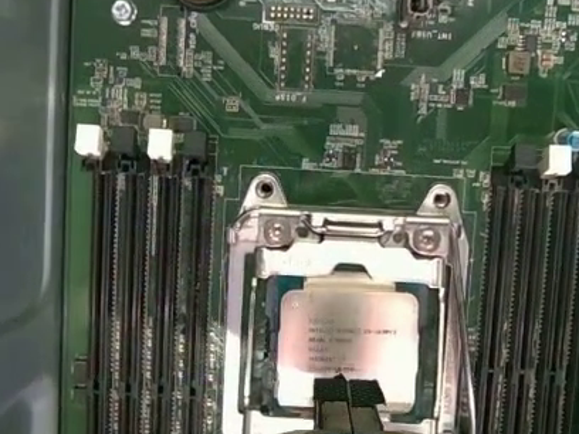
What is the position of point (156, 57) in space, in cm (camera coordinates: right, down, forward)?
(-4.2, -5.0, 17.6)

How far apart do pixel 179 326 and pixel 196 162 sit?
0.183ft

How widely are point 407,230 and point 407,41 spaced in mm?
60

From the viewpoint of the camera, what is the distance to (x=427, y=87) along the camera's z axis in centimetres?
17.5

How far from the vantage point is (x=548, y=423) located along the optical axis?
0.186 m

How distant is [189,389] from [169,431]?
0.016 meters

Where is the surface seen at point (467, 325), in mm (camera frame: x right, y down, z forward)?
(59, 35, 183)

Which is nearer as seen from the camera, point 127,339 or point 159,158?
point 159,158

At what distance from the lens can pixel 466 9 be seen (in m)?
0.172

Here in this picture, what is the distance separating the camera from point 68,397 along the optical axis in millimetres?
190

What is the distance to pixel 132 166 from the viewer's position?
0.549 ft

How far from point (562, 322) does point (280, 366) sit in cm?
9.3

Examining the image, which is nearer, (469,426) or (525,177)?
(525,177)

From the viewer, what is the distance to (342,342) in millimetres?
179

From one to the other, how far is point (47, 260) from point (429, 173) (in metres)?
0.123

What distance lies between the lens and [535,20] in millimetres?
172

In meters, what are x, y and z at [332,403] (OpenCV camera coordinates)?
(0.011, 0.048, 0.146)

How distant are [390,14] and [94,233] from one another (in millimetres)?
117

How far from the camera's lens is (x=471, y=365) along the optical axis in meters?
0.185

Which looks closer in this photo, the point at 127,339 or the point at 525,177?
the point at 525,177

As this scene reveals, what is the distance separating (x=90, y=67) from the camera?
6.98 inches
